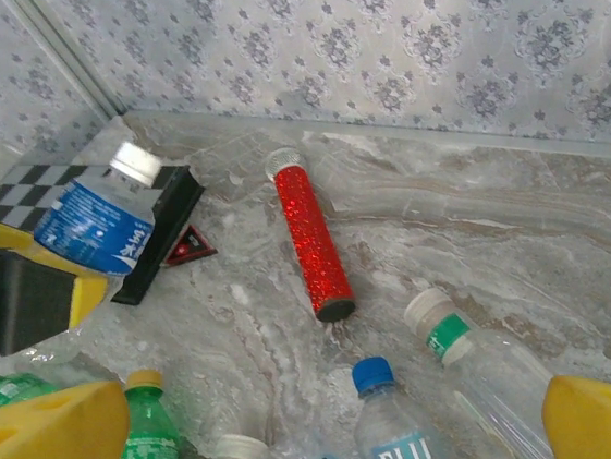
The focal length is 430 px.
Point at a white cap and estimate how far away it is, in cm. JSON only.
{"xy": [139, 165], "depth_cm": 30.7}
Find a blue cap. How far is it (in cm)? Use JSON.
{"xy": [369, 372], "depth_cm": 32.2}
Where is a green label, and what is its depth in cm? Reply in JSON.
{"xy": [452, 326], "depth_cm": 31.9}
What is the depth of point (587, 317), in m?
0.34
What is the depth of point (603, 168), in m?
0.43
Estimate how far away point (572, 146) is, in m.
0.47
